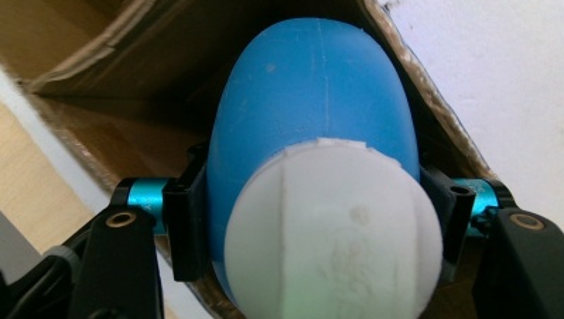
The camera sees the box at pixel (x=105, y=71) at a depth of 10.4 centimeters.
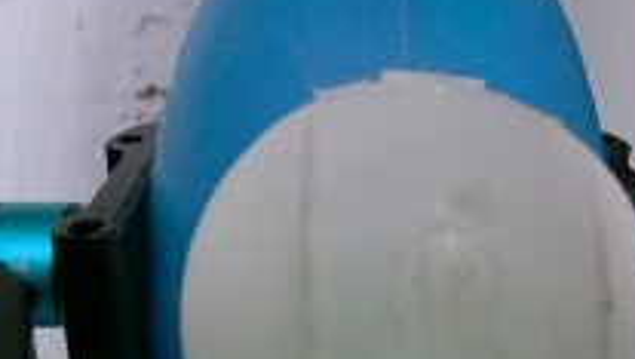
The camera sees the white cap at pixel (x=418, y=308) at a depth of 5.6 centimeters.
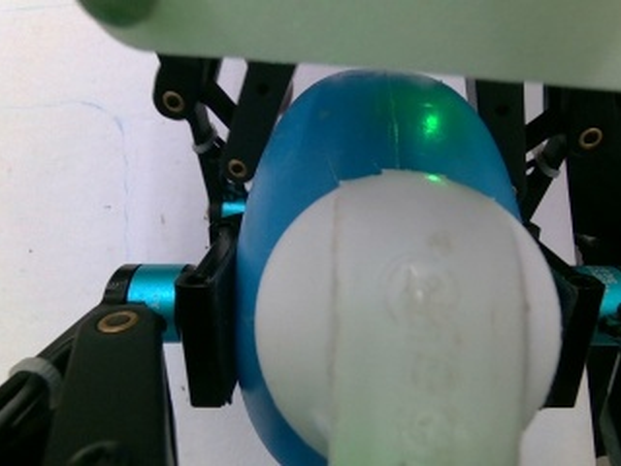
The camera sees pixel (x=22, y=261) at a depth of 29.6 centimeters.
